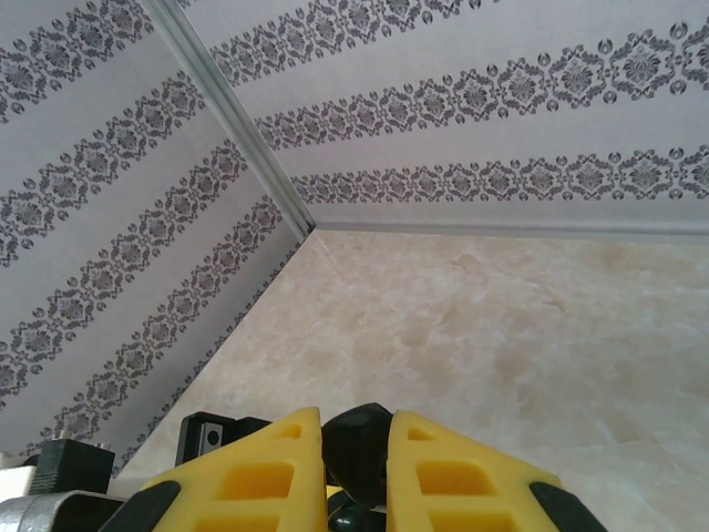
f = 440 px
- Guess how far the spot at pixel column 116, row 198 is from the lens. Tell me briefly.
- Looks like 68.0 cm.
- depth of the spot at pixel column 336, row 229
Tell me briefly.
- Maybe 87.7 cm.
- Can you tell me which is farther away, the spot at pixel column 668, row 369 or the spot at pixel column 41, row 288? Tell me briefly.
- The farther one is the spot at pixel column 41, row 288.
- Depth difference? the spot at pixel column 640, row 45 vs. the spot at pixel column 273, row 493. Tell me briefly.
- I'd say 35.0 cm.
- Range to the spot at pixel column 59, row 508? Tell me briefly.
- I'd estimate 11.2 cm.
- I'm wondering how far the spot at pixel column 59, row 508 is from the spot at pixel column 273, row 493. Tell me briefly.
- It's about 7.9 cm.
